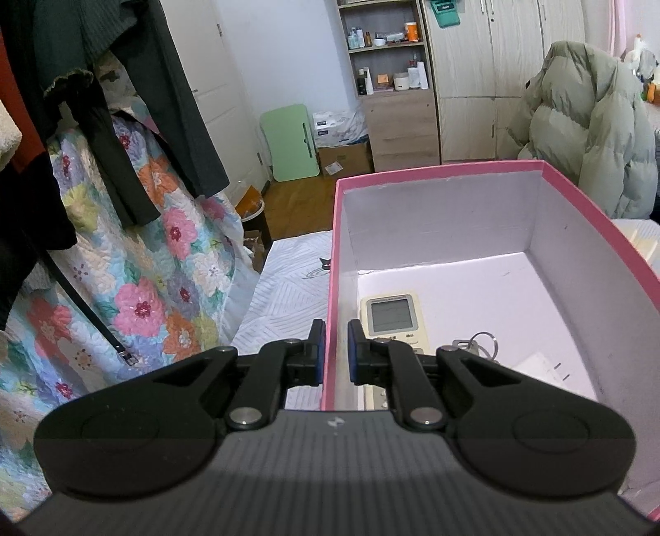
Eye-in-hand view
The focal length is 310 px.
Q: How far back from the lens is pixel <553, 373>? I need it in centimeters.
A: ~16.2cm
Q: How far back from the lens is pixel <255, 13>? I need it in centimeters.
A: ~164.0cm
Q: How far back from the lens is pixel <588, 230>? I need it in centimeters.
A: ~17.9cm
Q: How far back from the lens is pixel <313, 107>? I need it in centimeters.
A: ~209.4cm
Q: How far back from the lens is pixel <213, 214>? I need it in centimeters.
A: ~106.8cm
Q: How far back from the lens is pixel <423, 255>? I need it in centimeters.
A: ~30.9cm
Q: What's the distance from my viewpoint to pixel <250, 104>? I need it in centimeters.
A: ~213.6cm
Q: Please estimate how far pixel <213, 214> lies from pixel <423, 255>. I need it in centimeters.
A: ~94.1cm
